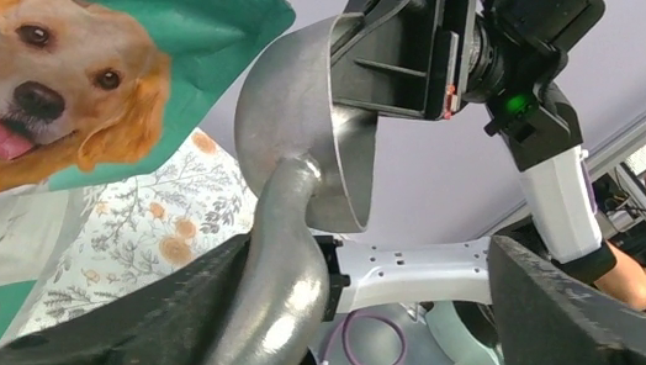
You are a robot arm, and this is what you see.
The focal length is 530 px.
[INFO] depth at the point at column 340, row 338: 72cm.
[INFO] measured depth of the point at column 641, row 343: 7cm.
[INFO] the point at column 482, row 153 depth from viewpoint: 80cm.
